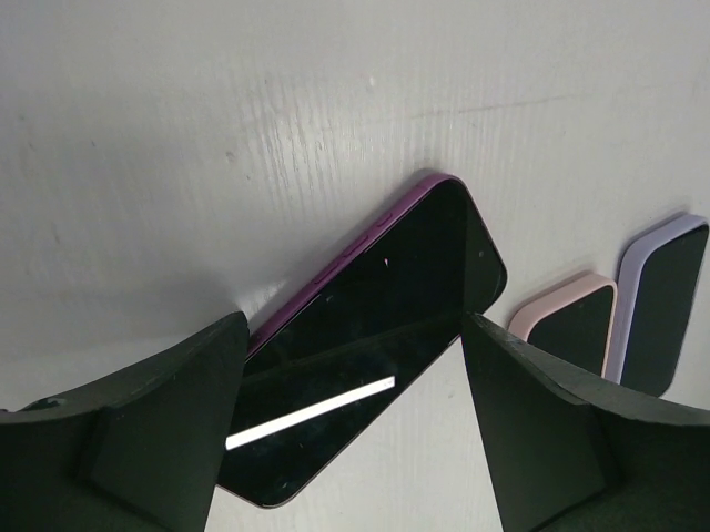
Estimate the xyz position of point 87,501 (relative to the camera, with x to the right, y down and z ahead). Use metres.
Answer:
(-0.041, 0.035, 0.066)

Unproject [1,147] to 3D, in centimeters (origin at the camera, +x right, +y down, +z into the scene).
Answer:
(-8.5, -3.0, 10.3)

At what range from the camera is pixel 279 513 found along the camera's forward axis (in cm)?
19.3

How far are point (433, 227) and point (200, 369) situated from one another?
0.100 metres

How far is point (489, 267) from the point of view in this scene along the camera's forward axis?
0.190 meters

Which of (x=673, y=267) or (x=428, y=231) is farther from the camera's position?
(x=673, y=267)

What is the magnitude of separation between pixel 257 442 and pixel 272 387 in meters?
0.025

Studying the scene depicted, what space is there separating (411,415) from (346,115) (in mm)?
143

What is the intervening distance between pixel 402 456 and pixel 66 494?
0.183 metres

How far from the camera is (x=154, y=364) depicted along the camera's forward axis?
3.85 inches

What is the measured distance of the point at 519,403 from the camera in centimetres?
9.8

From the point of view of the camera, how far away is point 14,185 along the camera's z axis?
107 mm

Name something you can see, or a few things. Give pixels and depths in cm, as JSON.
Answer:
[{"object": "purple phone", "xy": [388, 288], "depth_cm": 16.8}]

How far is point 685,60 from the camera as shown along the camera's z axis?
21.6cm

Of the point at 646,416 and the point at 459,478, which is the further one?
the point at 459,478

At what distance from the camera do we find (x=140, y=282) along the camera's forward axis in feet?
0.425

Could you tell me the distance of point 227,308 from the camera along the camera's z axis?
5.76 inches

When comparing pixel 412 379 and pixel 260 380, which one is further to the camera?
pixel 412 379
